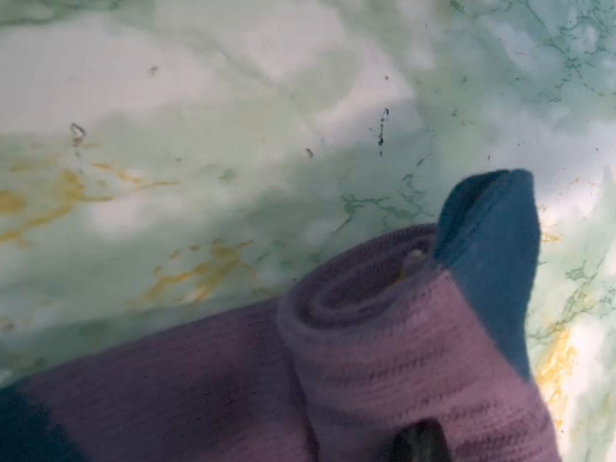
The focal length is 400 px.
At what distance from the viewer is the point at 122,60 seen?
10.4 centimetres

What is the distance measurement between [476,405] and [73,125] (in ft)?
0.332

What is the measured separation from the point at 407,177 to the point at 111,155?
0.253ft

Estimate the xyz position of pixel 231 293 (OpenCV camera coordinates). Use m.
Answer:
(-0.017, 0.014, 0.107)

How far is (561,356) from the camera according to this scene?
144mm

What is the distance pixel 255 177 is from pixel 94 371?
50 mm

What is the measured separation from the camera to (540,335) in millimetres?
141

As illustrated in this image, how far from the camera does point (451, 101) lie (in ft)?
0.442

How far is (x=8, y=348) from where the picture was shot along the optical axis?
95 mm

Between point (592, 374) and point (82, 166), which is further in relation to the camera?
point (592, 374)

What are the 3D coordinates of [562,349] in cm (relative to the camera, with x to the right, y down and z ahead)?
(10.2, 4.6, 14.5)

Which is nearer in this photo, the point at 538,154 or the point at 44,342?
the point at 44,342

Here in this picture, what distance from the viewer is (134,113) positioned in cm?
10.4

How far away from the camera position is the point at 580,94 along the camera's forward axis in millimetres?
162

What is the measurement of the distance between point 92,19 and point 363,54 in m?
0.067

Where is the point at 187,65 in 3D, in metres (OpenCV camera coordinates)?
(-0.027, -0.038, 0.108)

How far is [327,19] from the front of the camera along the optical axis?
12.1 centimetres

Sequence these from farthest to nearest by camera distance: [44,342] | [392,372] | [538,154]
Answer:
[538,154], [44,342], [392,372]

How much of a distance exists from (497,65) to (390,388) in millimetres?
126

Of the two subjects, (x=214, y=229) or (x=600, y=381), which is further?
(x=600, y=381)

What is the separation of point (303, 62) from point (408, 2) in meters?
0.047

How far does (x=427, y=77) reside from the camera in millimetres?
132

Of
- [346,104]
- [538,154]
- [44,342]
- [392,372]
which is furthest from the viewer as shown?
[538,154]
